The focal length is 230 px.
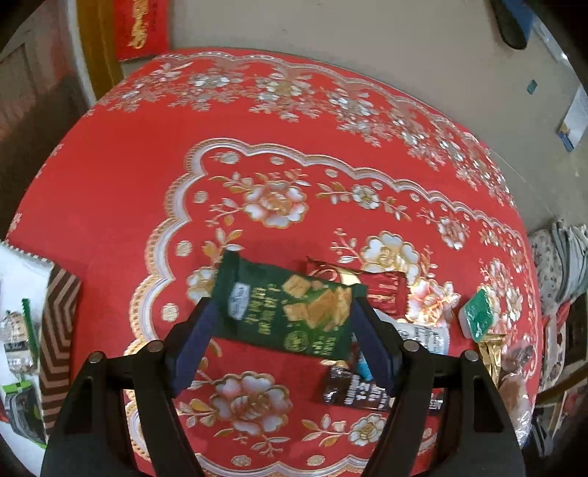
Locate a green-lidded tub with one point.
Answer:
(478, 317)

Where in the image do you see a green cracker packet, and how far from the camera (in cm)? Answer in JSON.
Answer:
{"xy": [290, 312], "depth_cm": 12.7}

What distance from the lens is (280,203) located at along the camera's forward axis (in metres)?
0.176

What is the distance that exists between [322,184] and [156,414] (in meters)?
0.194

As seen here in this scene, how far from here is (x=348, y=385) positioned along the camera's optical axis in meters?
0.123

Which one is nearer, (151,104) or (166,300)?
(166,300)

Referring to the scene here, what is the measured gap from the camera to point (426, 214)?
0.681 ft

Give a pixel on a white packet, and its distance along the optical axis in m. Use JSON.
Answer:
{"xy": [426, 336], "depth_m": 0.129}

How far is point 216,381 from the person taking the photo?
11.5 centimetres

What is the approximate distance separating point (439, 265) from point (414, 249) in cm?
3.6

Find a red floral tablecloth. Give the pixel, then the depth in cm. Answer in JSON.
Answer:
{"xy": [110, 206], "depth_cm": 14.9}

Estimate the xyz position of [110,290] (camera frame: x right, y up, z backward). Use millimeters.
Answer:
(-121, -35, -123)

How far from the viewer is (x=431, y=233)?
19.8cm

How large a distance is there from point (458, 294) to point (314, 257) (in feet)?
0.523

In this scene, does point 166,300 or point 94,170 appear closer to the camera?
point 166,300

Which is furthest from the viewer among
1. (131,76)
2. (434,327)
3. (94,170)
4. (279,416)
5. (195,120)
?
(131,76)

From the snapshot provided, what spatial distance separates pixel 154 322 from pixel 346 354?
0.420 ft

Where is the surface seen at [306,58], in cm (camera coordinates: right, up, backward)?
(4.7, 36.6, -34.4)

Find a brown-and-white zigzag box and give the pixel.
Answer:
[55, 341]

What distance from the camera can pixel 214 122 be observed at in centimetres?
20.9

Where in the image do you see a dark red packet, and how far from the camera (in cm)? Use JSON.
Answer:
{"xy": [386, 290], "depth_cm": 15.1}

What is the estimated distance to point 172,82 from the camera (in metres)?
0.242

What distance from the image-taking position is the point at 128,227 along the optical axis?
145 millimetres
